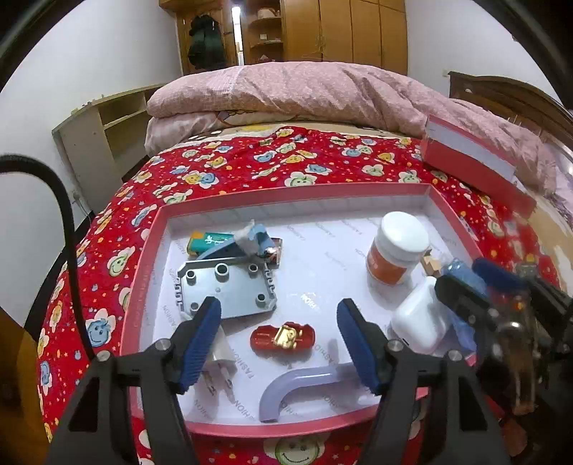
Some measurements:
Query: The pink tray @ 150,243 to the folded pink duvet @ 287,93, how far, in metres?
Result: approx 0.588 m
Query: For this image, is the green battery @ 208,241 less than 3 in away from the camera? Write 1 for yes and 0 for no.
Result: 0
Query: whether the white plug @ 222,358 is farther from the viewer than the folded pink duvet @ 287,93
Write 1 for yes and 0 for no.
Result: 0
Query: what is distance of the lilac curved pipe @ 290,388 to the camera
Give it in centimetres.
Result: Its depth is about 10.1 cm.
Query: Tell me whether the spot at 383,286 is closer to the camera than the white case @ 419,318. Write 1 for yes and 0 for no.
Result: 0
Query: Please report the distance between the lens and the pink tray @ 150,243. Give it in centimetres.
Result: 16.0 cm from the camera.
